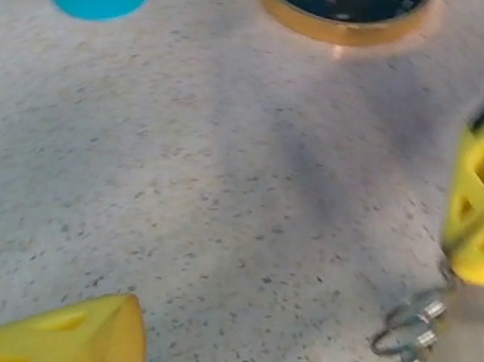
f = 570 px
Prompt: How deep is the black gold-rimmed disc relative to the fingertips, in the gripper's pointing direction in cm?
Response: 36.6

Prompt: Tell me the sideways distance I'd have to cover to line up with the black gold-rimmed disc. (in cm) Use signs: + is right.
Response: +4.1

